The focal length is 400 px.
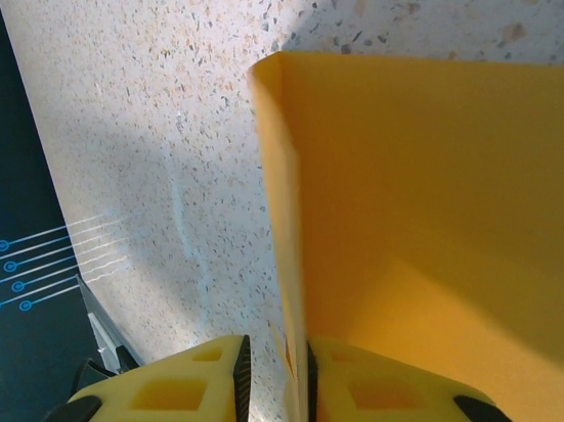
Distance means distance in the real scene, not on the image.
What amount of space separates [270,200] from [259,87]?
0.139 feet

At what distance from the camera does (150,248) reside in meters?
0.293

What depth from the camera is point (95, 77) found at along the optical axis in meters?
0.271

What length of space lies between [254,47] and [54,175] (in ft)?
1.677

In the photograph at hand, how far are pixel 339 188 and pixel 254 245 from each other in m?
0.066

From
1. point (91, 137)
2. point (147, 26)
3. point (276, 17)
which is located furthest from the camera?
point (91, 137)

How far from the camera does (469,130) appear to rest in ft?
0.278

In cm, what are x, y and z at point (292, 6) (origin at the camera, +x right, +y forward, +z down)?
(0.3, 11.4, -5.9)

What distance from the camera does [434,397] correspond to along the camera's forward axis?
0.205ft

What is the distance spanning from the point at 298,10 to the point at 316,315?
0.324 feet

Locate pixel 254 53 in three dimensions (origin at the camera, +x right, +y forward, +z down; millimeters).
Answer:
(-9, 133, -53)

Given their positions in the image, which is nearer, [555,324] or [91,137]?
[555,324]

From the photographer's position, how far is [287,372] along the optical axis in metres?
0.186

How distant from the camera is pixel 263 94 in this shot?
0.429 feet

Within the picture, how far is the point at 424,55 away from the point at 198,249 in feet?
0.542

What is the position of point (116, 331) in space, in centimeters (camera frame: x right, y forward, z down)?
(-22.5, 53.7, 16.4)

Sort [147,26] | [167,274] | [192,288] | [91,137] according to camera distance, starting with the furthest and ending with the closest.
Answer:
[91,137] > [167,274] > [192,288] > [147,26]

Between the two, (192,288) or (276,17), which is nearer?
(276,17)

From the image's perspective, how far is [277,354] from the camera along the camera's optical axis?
0.187 m

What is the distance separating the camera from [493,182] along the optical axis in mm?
84

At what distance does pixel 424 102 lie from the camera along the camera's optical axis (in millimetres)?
90

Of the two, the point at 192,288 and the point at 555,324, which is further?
the point at 192,288

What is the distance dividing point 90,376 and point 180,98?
0.383m
